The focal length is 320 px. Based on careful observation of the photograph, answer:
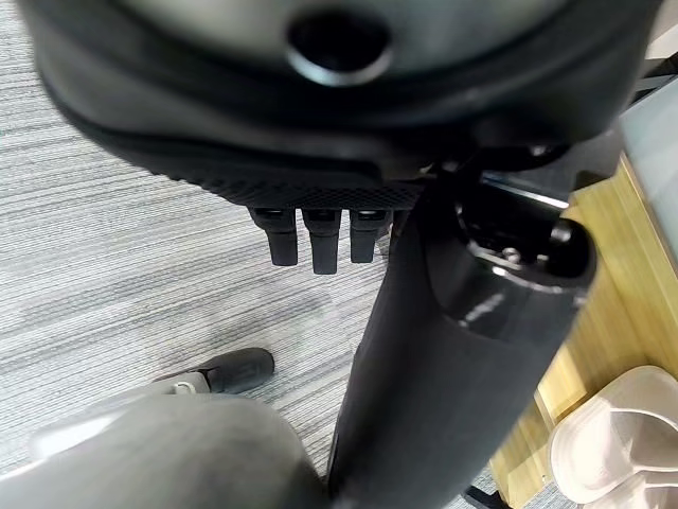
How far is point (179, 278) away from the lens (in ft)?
1.82

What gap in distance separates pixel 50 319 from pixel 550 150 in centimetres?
68.2

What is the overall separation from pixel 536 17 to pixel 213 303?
59.9 centimetres

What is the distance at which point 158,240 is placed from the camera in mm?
551

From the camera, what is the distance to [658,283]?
0.46 metres

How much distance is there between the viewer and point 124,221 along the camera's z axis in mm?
540

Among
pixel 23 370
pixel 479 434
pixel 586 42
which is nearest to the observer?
pixel 586 42

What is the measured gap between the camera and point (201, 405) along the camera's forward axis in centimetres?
12.5

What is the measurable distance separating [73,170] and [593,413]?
856mm

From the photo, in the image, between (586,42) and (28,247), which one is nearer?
(586,42)

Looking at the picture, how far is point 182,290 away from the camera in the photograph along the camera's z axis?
21.79 inches

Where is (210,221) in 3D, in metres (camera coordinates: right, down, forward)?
(-0.259, -0.083, 0.578)

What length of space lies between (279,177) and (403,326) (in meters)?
0.04

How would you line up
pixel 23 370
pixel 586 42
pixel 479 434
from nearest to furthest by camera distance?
pixel 586 42
pixel 479 434
pixel 23 370

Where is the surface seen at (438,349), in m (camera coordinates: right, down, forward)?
(0.016, 0.016, 0.062)

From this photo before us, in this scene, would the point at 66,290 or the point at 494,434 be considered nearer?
the point at 494,434

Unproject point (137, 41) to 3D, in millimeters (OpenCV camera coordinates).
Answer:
(-29, -30, 43)

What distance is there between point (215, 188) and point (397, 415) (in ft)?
0.23

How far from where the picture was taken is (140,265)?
0.54 metres

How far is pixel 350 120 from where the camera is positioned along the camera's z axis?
2.05 inches

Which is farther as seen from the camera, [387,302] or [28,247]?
[28,247]

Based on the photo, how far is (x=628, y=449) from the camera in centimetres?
41.9

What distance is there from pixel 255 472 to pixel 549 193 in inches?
4.04
